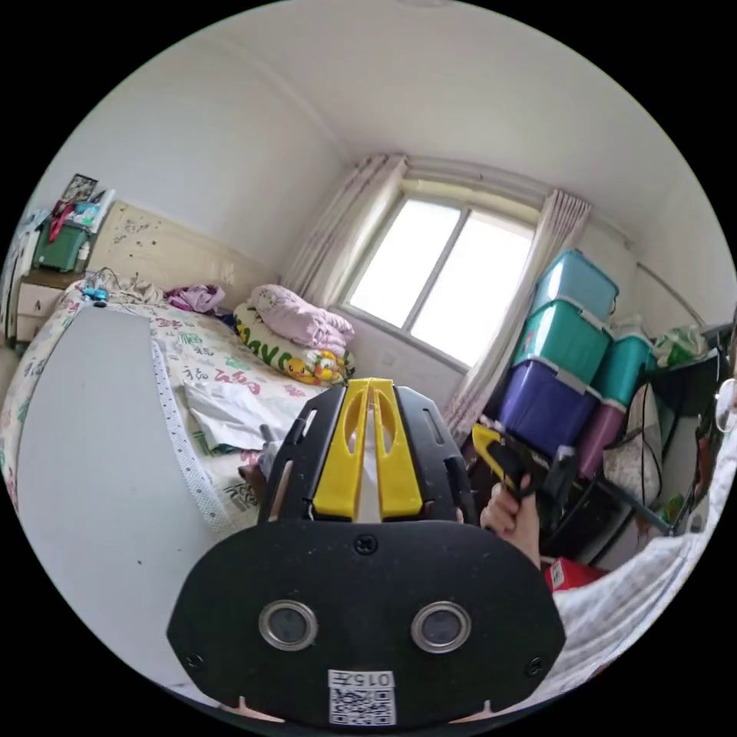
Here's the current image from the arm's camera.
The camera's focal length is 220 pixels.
1. Which sits further from the lens, the bed located at (222, 361) or the flat white garment located at (222, 414)?
My answer is the bed.
2. Is the dotted white strip located at (180, 437) less than 0.2 m from the camera? True or false?
false
3. What's the distance to the bright cartoon-print quilt located at (284, 358) from the camera position? (Unit: m) A rough figure will do.
Depth: 1.3 m.
4. Where along the depth axis is the folded pink blanket located at (303, 318), counting from the camera? (Unit: m) A rough figure will do.
About 1.3 m from the camera.
5. Compute the depth of the point at (343, 267) in camera coordinates. (Unit: m) A rough figure will do.
1.9 m, roughly.
6. How far away does the point at (411, 378) sit from the point where this was shot? (Unit: m) A rough figure will do.
It's roughly 1.6 m from the lens.
